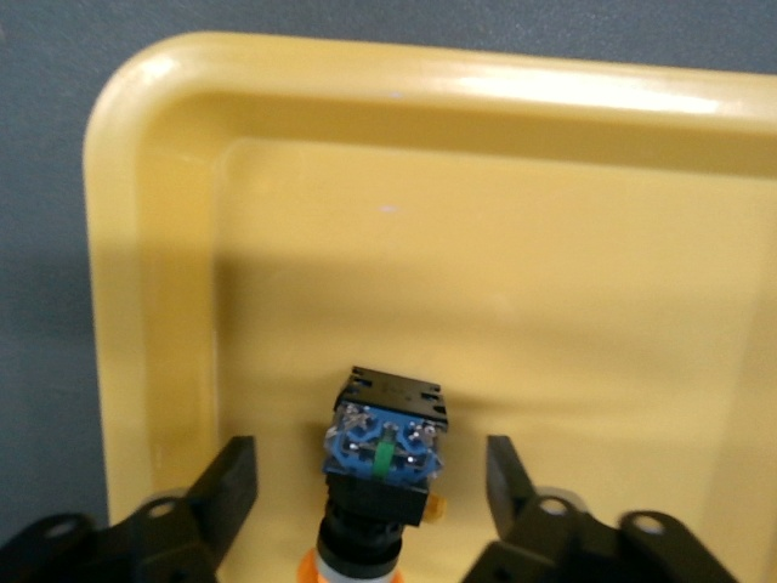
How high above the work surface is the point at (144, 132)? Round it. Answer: 0.03m
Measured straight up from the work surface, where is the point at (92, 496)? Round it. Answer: 0.00m
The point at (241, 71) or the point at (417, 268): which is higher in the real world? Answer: The point at (241, 71)
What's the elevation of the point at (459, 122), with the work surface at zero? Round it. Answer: 0.02m
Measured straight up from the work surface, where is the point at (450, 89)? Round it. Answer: 0.03m
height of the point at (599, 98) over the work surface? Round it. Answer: 0.03m
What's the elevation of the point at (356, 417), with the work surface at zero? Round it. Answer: 0.03m
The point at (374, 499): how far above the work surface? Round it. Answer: 0.04m
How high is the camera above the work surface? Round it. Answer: 0.16m
